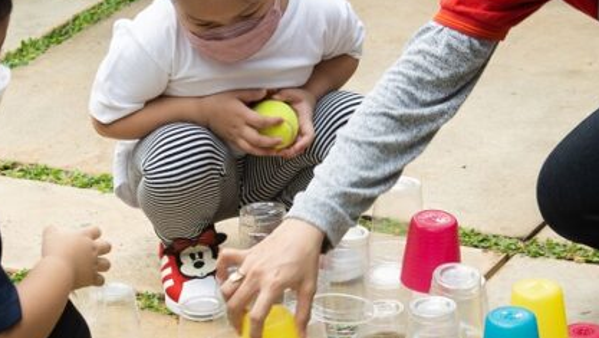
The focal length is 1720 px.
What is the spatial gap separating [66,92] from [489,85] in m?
1.17

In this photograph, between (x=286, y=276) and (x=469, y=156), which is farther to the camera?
(x=469, y=156)

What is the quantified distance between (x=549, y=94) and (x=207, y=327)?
143 cm

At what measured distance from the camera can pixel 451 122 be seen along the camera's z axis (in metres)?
4.42

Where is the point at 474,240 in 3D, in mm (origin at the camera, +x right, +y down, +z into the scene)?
(388, 159, 3812)

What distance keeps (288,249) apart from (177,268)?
0.67 m

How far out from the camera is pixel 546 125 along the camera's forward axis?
4.37m

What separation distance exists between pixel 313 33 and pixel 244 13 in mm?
261

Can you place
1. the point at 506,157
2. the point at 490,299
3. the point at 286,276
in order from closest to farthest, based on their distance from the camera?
the point at 286,276 → the point at 490,299 → the point at 506,157

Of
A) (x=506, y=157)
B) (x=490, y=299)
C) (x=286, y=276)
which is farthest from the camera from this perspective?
(x=506, y=157)

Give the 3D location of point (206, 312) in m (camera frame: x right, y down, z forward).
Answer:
(-0.19, 0.30, 3.55)

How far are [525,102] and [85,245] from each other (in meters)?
2.02

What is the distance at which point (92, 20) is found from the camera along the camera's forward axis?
528cm

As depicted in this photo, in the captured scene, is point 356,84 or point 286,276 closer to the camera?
point 286,276

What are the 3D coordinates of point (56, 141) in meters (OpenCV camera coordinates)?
(-0.63, -0.07, 4.46)

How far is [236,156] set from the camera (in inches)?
146

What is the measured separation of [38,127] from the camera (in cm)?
455

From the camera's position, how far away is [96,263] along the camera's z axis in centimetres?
277

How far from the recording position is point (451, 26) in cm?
329

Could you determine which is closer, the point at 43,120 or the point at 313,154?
the point at 313,154

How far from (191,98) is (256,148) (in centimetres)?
18

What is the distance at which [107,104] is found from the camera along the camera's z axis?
361 cm

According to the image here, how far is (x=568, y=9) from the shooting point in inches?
202
